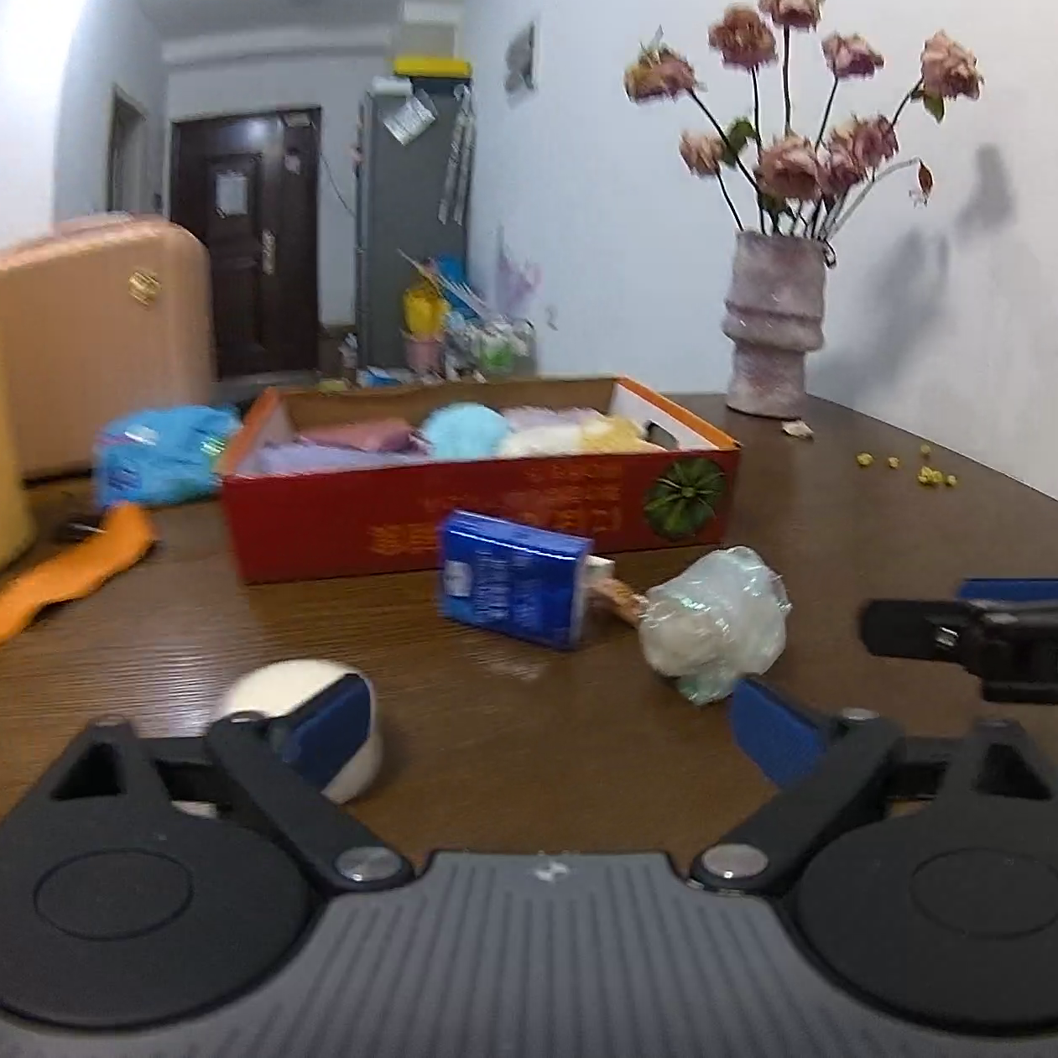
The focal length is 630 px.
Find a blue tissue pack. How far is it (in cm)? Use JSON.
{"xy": [512, 588], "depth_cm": 30.7}
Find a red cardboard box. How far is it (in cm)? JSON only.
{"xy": [337, 524], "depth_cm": 34.8}
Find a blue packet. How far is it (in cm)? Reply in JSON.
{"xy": [155, 454], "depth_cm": 43.7}
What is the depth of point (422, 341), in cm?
273.7
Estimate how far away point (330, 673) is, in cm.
23.4
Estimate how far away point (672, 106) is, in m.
1.202
